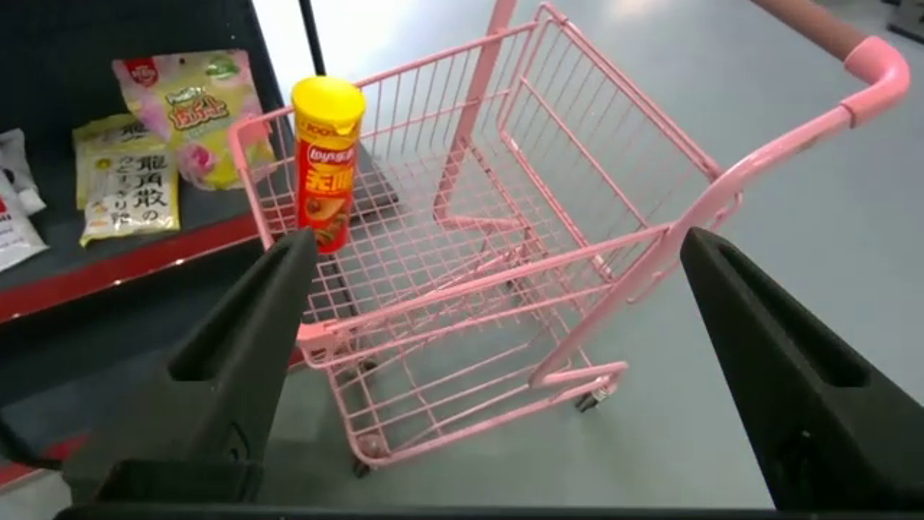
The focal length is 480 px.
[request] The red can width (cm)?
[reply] approx. 6.0 cm
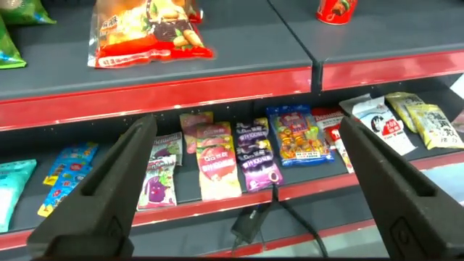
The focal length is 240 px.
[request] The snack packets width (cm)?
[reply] approx. 11.4 cm
